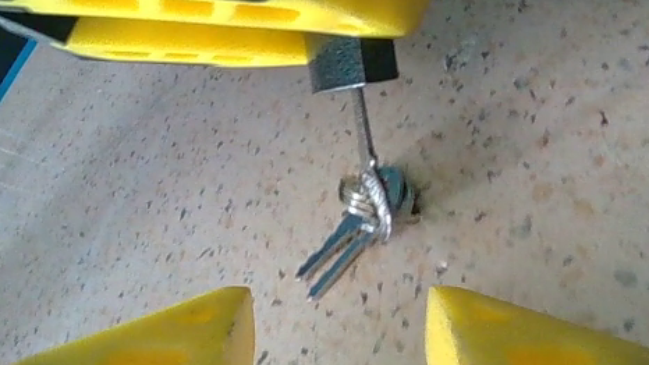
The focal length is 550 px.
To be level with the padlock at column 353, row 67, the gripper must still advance 0.9 inches.
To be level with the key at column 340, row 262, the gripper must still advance 1.6 inches.
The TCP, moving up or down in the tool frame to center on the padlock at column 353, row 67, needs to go 1.4 inches up.
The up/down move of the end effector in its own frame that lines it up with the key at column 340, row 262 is 0.9 inches down.
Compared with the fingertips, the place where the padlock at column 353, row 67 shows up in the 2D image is higher.
